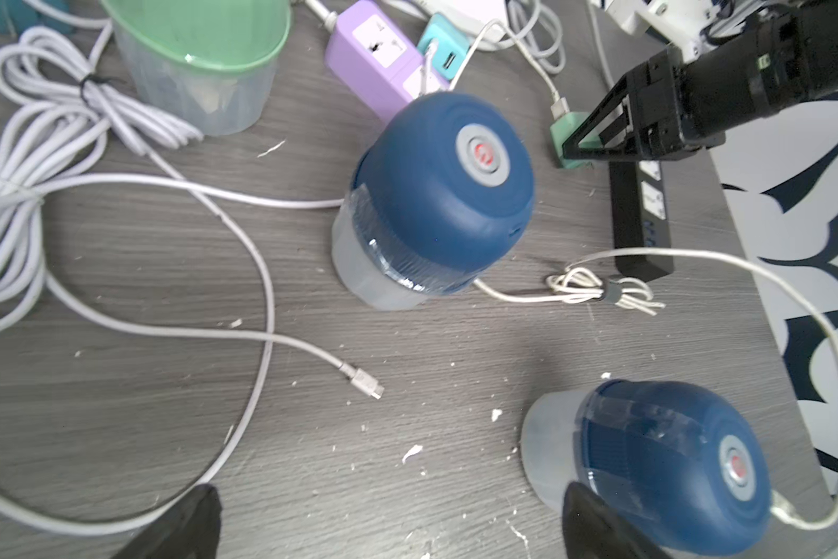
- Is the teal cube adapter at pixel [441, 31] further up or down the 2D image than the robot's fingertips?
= up
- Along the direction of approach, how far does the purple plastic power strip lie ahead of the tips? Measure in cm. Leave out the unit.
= 24.9
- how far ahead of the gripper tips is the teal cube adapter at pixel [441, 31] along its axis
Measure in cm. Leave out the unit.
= 29.8
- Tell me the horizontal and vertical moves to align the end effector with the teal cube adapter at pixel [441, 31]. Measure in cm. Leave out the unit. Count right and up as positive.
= 5.0, 14.5
